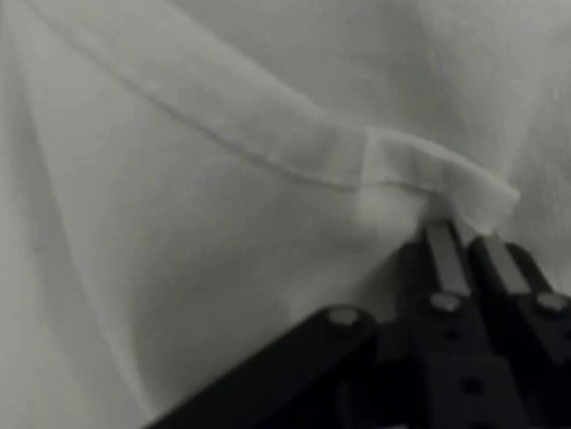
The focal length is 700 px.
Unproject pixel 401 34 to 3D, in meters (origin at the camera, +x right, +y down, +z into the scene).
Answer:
(0.026, -0.040, 0.154)

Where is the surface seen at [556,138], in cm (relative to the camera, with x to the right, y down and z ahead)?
(6.2, -1.8, 15.7)

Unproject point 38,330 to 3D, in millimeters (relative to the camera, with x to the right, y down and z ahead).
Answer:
(-62, 29, 181)

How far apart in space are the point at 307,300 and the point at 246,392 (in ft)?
0.212

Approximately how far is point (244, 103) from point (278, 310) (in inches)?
1.94

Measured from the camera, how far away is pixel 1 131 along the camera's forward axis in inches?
6.58

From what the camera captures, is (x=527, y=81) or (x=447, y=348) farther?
(x=527, y=81)

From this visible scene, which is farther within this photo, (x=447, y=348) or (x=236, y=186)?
(x=236, y=186)

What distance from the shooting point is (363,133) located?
0.512ft

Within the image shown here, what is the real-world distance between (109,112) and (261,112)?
0.112 ft

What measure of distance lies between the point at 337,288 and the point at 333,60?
0.053 m

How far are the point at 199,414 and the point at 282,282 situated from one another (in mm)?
69

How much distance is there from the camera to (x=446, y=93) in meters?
0.155

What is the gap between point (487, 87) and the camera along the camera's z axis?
0.501ft

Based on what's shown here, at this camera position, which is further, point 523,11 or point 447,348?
point 523,11

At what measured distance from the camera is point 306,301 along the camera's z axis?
0.544 ft

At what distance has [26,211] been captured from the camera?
0.173 meters

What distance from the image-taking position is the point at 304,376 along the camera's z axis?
106 mm

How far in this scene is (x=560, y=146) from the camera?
0.157 metres

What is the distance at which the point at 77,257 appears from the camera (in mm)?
167
